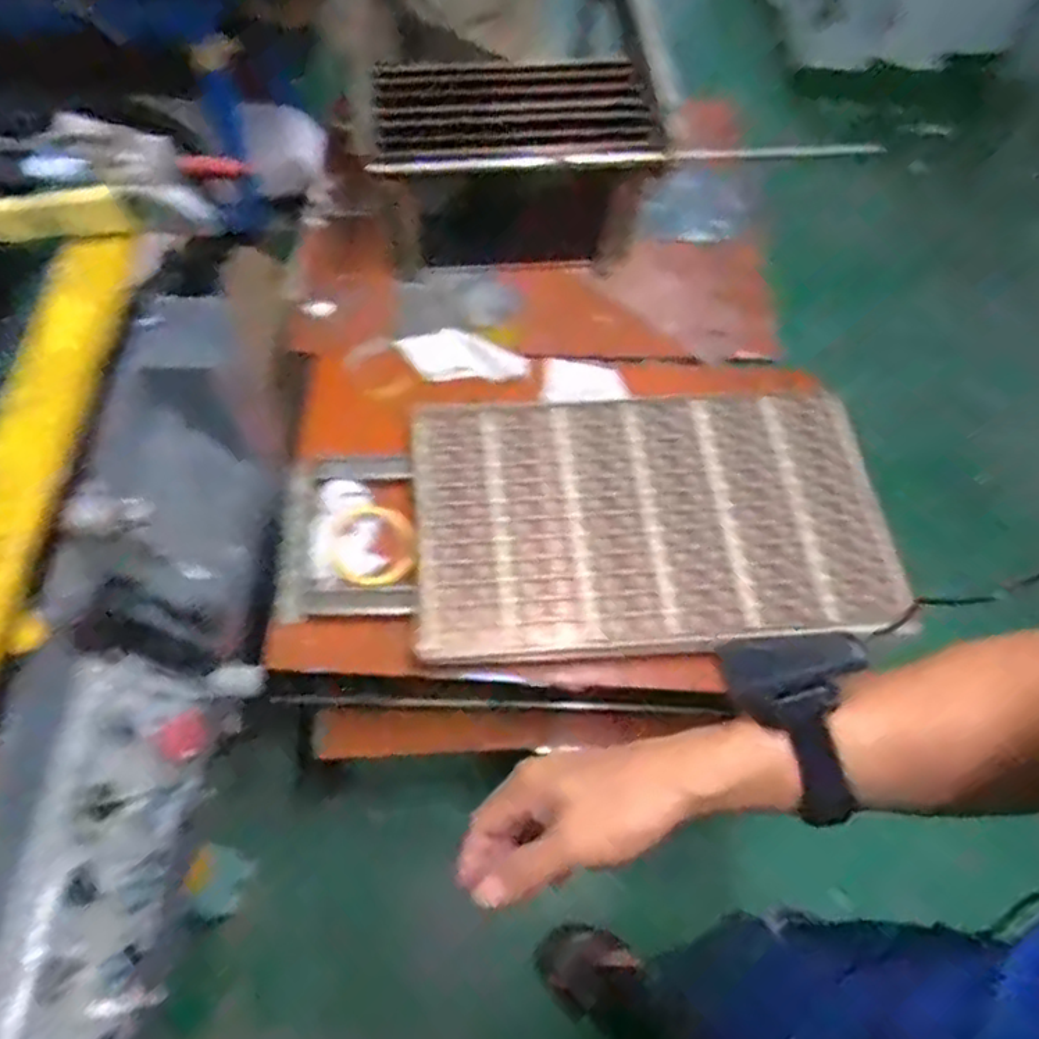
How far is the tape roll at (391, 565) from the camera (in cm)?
94.4
